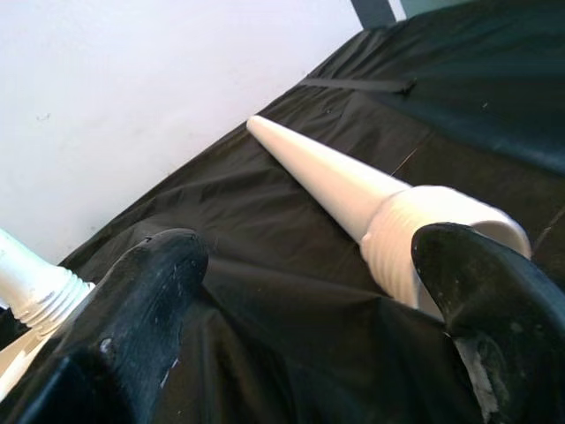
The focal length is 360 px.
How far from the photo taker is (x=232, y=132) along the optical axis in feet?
2.23

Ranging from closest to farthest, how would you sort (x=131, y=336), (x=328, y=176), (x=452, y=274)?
1. (x=131, y=336)
2. (x=452, y=274)
3. (x=328, y=176)

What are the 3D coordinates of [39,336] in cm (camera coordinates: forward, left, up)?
(30.1, 20.8, -11.2)

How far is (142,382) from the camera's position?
0.213ft

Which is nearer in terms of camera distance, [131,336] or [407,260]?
[131,336]

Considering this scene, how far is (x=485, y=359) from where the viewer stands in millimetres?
71

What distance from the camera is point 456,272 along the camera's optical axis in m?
0.08

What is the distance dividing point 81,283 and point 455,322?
343mm

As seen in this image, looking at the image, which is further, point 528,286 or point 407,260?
point 407,260

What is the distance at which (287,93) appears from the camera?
73.1cm

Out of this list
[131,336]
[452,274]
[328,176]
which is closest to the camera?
[131,336]

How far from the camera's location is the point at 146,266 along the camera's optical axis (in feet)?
0.23

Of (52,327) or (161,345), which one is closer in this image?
(161,345)

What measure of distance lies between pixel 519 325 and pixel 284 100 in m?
0.69

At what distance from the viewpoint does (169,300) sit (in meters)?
0.07

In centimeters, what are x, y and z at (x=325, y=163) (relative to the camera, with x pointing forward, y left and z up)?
(25.6, -3.0, 3.0)

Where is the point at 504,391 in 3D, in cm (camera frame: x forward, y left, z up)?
(6.6, -4.1, -3.5)

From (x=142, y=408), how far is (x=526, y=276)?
7.5 cm

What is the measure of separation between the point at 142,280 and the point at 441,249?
7.0 centimetres

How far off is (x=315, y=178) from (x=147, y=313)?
0.659ft

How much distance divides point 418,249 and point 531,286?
4.0cm

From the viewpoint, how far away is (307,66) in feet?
2.60

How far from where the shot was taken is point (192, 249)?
86 millimetres
